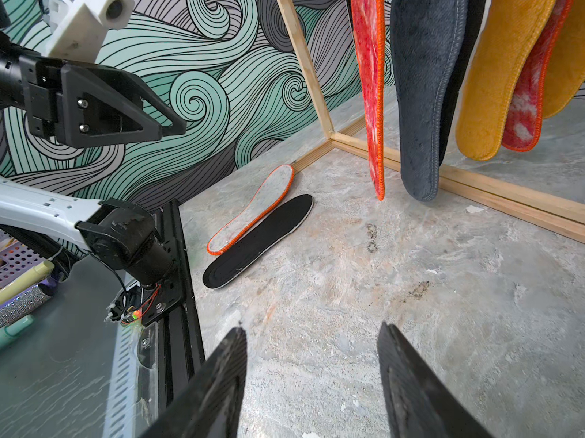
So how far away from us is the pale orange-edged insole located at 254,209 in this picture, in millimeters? 545 millimeters
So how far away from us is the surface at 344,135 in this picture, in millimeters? 575 millimeters
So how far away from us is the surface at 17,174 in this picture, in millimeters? 605 millimeters
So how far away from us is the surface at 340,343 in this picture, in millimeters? 276 millimeters
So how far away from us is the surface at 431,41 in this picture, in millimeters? 222 millimeters
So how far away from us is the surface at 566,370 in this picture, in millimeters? 185 millimeters
